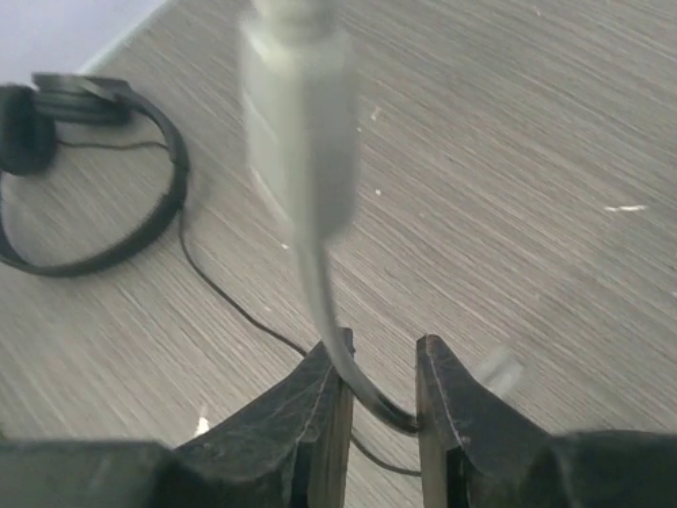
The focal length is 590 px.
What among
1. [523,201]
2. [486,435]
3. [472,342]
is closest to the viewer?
[486,435]

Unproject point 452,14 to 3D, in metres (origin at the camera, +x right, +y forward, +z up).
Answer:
(0.089, 0.456, 0.186)

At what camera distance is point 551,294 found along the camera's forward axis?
33.9 cm

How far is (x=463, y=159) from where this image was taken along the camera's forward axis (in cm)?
39.6

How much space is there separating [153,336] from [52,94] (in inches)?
7.67

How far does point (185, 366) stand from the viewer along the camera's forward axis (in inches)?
15.25

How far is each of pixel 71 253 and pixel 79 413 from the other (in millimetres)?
124

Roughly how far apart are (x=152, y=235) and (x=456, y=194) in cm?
21.6

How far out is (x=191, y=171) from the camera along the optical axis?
1.502 ft

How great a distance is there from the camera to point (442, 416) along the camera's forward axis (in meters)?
0.090

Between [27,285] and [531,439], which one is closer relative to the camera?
[531,439]

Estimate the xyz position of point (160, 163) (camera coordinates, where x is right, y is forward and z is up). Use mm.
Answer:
(-136, 470, 69)

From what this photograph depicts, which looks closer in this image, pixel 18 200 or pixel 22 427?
pixel 22 427

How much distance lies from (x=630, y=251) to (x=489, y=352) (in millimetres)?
104

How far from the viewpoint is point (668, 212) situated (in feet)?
1.115

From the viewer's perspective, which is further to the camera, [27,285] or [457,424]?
[27,285]

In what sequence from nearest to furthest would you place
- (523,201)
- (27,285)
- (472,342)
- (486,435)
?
(486,435), (472,342), (523,201), (27,285)

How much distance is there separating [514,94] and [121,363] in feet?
1.068

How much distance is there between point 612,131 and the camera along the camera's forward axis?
0.374m

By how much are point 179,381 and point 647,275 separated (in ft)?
0.968

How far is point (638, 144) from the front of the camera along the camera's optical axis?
36.4cm

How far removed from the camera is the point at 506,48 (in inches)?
16.80

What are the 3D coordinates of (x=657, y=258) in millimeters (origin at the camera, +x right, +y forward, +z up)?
(188, 330, -3)
